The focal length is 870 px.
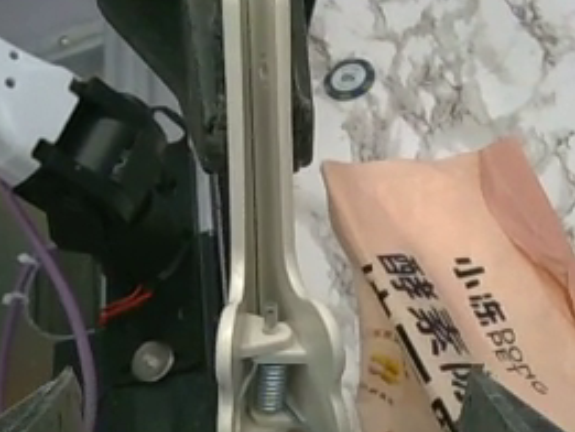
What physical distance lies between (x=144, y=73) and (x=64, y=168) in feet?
0.876

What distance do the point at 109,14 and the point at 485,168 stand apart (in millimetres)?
227

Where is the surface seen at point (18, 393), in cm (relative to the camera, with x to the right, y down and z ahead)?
(-18.7, 12.4, 59.7)

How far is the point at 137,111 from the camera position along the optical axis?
0.537 meters

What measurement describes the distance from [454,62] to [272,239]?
52.1cm

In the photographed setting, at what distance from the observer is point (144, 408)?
1.829ft

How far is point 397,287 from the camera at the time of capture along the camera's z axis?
13.07 inches

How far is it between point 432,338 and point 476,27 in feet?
1.296

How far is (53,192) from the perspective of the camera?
0.512 meters

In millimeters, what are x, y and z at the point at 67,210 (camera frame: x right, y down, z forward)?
(-131, -3, 522)

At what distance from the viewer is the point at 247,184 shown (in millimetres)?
149

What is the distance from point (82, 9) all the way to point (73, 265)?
0.279m

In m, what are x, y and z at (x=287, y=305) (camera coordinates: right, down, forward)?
(0.000, 0.016, 0.150)

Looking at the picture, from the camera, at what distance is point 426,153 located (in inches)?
23.78

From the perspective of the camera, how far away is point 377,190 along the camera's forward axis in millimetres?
370

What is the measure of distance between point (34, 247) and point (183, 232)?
135 mm

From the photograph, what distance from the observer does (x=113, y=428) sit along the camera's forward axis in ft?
1.823

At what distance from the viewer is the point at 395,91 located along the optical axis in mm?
647
